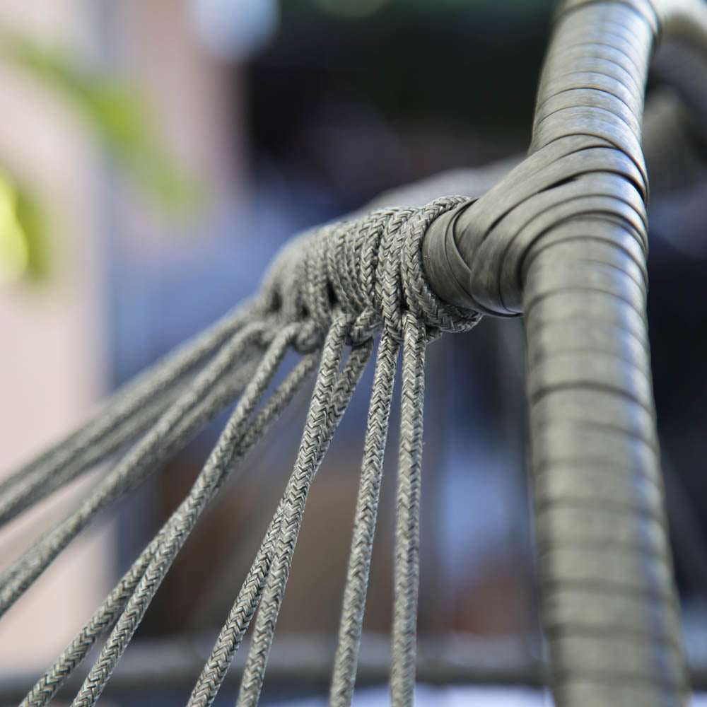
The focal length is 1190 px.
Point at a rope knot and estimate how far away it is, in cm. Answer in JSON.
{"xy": [362, 277], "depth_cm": 30.3}
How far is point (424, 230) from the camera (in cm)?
28.9
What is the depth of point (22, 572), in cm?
33.4
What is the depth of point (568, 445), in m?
0.24
